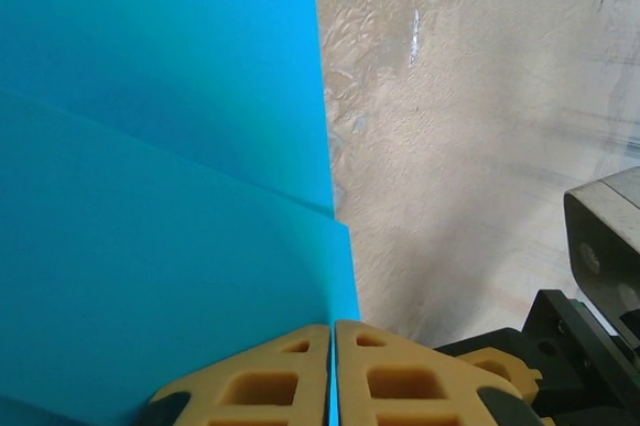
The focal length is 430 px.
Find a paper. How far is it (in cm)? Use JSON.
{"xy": [143, 208], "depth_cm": 5.9}
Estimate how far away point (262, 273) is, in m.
0.077
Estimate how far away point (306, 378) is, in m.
0.068
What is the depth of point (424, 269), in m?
0.147
